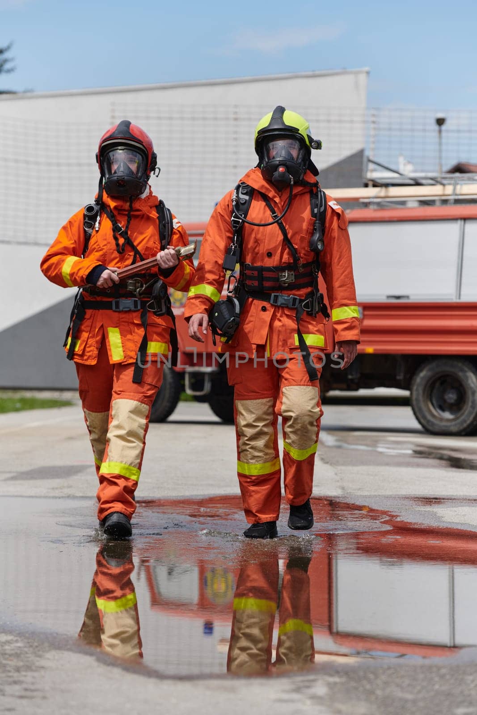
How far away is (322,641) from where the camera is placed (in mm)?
3203

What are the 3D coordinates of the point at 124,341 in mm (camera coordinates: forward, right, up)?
(5176, -540, 75)

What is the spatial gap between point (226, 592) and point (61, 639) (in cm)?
80

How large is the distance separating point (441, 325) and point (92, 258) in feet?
26.2

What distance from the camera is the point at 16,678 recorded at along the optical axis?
285 cm

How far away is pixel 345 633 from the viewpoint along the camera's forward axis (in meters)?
3.31

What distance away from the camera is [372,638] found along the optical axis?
3.24 metres

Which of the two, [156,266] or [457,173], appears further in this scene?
[457,173]

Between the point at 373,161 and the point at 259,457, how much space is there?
11.0 m

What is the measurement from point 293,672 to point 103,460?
252cm

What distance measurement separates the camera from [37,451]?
962 centimetres

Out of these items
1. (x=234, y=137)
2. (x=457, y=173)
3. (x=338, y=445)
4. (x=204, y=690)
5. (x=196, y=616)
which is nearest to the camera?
(x=204, y=690)

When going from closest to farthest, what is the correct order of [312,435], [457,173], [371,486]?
[312,435] → [371,486] → [457,173]

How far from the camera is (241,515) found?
19.2 feet

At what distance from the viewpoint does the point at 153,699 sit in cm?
266

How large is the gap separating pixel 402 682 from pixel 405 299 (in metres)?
10.4

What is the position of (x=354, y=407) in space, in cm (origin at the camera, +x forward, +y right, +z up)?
(2047, 217, -94)

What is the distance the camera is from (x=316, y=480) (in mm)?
7582

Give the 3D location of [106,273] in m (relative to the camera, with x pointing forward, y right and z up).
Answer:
(5.07, -0.61, 0.39)

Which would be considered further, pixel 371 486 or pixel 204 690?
pixel 371 486

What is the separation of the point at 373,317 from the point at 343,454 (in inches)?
146

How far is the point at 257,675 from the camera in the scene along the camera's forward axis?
2.87 meters

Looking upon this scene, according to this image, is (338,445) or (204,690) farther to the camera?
(338,445)
